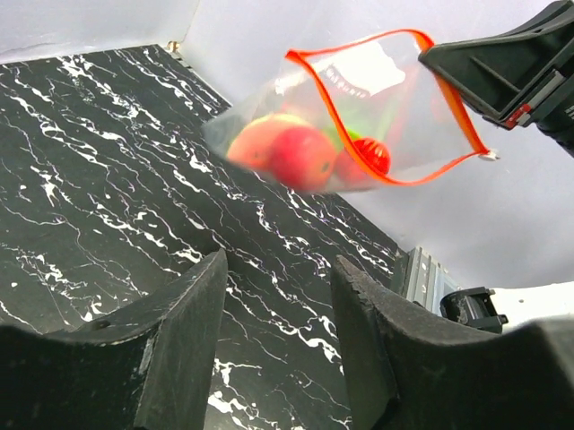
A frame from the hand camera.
What distance is the point at <242, 172> from the camera at? Answer in metres. -> 0.646
What is the distance between the camera and the point at <445, 267>? Answer in metres. -> 0.825
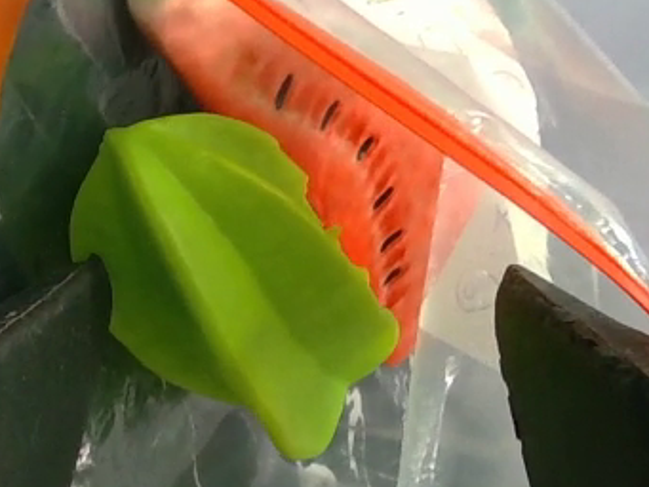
What distance is the point at <362, 476> from the camera at? Answer in metres. -> 0.318
What is the distance between the camera and the point at <571, 440>? Answer in metres. -> 0.107
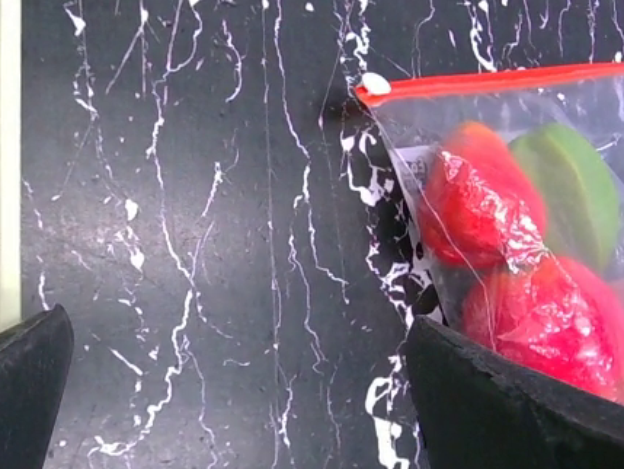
What distance is the point at <512, 306> from the camera at? Answer in metres. -> 0.292
What is the distance between the camera and the point at <594, 101>? Answer in metres. -> 0.410
